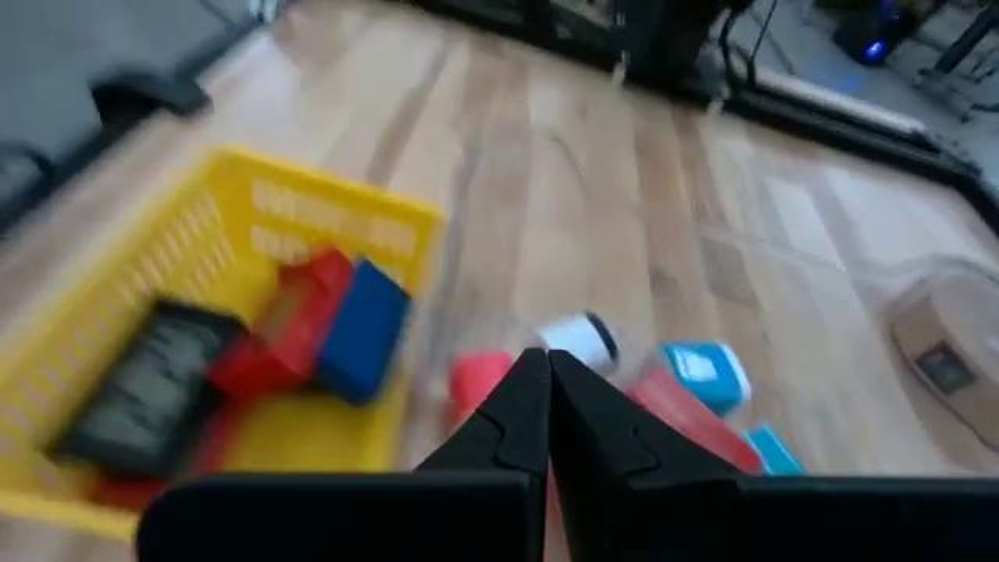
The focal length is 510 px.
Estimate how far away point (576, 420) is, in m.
0.077
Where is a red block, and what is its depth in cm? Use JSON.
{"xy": [269, 361], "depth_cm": 17.6}
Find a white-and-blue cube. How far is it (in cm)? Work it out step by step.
Pixel: (706, 364)
Edges: (690, 342), (734, 408)
Apparent size = √((734 - 690)² + (408 - 342)²) = 79 px
Physical size ≈ 3.6 cm
Depth = focal length × physical size / apparent size = 510 × 3.6 / 79 = 23.2 cm
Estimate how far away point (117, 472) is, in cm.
16.3
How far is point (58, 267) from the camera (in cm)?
22.7
